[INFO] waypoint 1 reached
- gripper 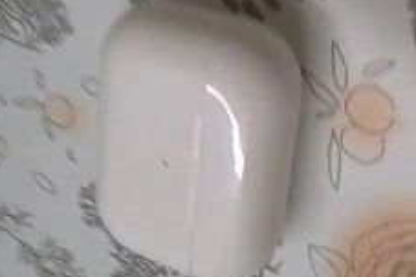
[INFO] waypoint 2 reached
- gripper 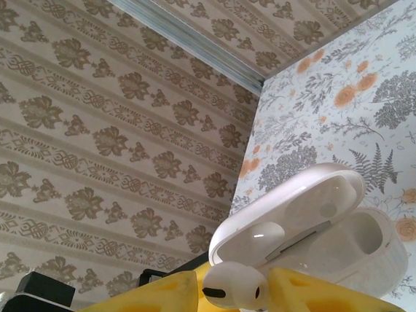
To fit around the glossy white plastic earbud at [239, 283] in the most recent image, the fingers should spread 14 millimetres.
